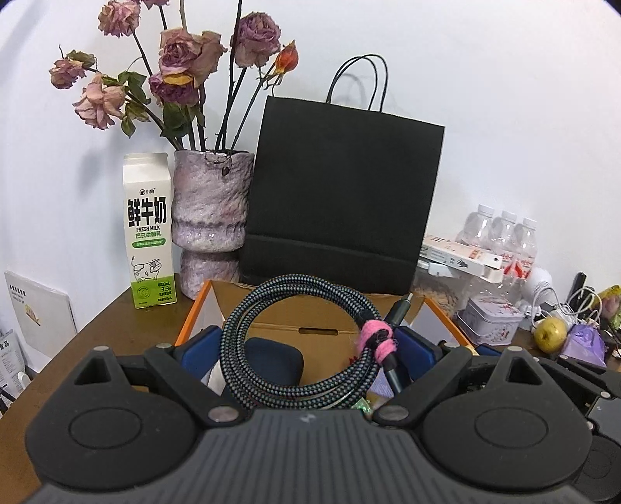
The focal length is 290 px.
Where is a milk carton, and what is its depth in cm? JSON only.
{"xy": [145, 172], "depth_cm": 34.8}
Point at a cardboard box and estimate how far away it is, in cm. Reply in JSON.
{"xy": [311, 324], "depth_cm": 41.7}
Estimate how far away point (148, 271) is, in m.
0.386
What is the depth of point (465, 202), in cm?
48.6
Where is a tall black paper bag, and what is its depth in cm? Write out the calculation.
Location: (344, 182)
Opposite edges: (250, 187), (427, 216)
Size in the image = √((427 - 250)² + (216 - 187)²) = 179 px
True size ≈ 24.9 cm
Distance = focal length × true size / size in the image = 290 × 24.9 / 179 = 40.3 cm
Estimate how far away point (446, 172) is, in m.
0.470
